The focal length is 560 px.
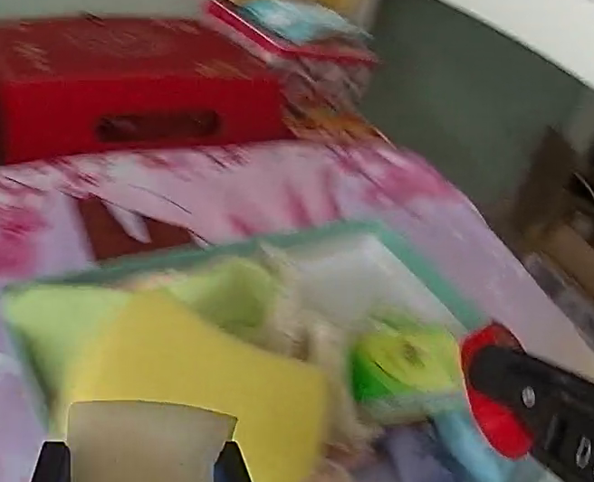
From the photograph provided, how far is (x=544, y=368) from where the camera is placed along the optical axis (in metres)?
0.175

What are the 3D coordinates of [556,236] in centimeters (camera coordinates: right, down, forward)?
(40.7, -1.9, 79.9)

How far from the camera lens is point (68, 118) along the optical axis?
1.648 ft

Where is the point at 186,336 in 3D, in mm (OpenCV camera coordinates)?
(-42, 36, 205)

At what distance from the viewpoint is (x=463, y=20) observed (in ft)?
3.800

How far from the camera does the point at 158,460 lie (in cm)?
11.1

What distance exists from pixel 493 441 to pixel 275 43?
1.932ft

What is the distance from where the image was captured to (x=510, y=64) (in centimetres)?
134.9

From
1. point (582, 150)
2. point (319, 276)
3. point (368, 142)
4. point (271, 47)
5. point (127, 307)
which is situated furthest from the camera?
point (582, 150)

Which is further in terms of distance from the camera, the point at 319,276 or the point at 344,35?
the point at 344,35

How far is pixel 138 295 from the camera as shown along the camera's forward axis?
0.203 meters

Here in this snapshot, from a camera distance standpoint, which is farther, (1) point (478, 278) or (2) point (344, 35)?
(2) point (344, 35)

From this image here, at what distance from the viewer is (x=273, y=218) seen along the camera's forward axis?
0.456 meters

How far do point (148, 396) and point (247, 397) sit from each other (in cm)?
4.1

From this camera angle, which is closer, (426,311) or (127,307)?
(127,307)

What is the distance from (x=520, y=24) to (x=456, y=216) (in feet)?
0.889

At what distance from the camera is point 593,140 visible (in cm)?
168.0

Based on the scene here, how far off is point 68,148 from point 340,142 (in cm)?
35.6

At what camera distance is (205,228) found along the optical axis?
41.9cm

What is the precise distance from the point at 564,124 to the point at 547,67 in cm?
31.4

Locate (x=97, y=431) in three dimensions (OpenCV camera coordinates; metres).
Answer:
(-0.043, 0.042, 0.110)

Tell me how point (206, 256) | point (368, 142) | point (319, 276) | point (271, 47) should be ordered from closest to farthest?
1. point (206, 256)
2. point (319, 276)
3. point (271, 47)
4. point (368, 142)

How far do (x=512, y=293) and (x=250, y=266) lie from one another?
1.026ft
